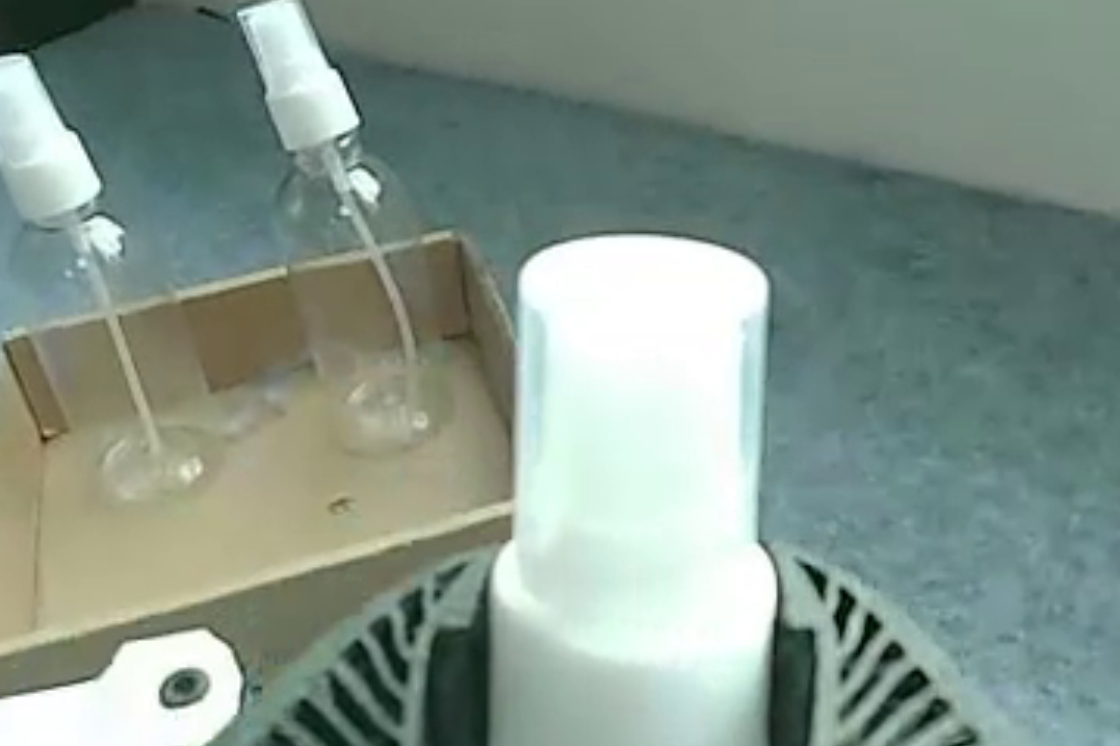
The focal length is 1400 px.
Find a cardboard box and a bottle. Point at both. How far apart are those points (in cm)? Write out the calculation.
Cardboard box: at (26, 597), depth ≈ 39.8 cm
Bottle: at (338, 204), depth ≈ 40.9 cm
Gap in the image plane ≈ 14.0 cm
Depth gap = 40.9 − 39.8 = 1.1 cm
Straight-line distance = √(gap in the image plane² + depth gap²) = √(14.0² + 1.1²) = 14.0 cm
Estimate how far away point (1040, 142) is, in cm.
54.5
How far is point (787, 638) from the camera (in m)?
0.117
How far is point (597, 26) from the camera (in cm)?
63.5
